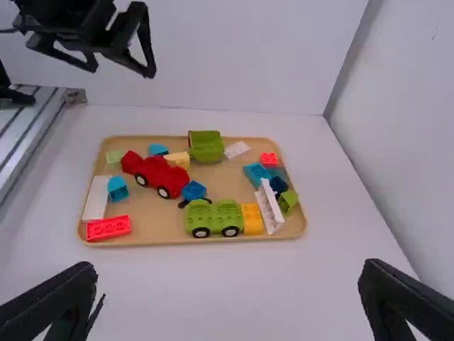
How much reach is still needed along the approach axis to get level with the red car at 153,172? A rough figure will do. Tell me briefly.
Answer: Roughly 15 inches ahead of the tips.
How far does the tan tray at 157,218 sit to either side of the jaws? A rough figure will do. Tell me briefly.
Answer: Best guess: 5 inches left.
How far must the jaws travel forward to reach the level of the green car at 221,218? A rough figure will do. Tell me briefly.
Answer: Looks like 12 inches.
Along the approach vector, what's the offset from the TCP to the tan tray at 157,218? A rough figure will do. Answer in a sentence.
Answer: The tan tray at 157,218 is 13 inches ahead.
